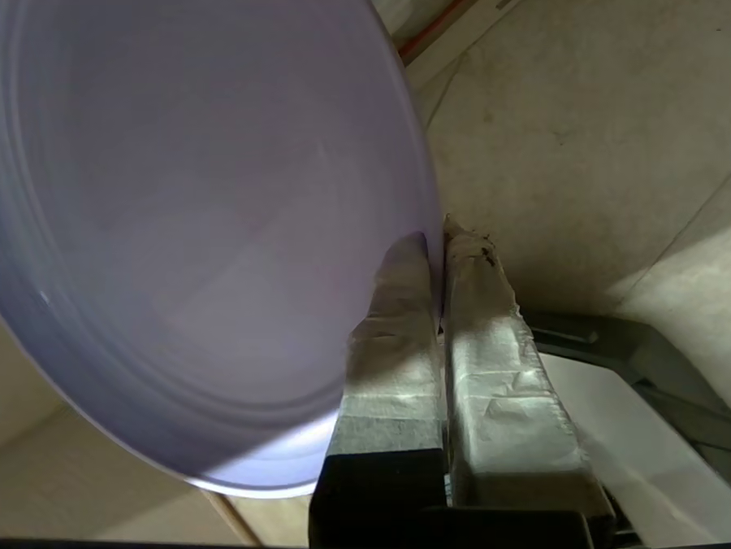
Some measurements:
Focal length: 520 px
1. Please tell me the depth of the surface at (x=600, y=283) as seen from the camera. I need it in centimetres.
Approximately 66.3 centimetres
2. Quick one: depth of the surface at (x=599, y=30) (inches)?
Approximately 21.9 inches
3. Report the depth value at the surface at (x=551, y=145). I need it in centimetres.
Approximately 62.4 centimetres
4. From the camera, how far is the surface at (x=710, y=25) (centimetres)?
Approximately 51.1 centimetres
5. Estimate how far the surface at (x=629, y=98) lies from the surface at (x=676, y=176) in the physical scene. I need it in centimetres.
Approximately 10.2 centimetres
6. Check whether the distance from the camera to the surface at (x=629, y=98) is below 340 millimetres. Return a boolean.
False
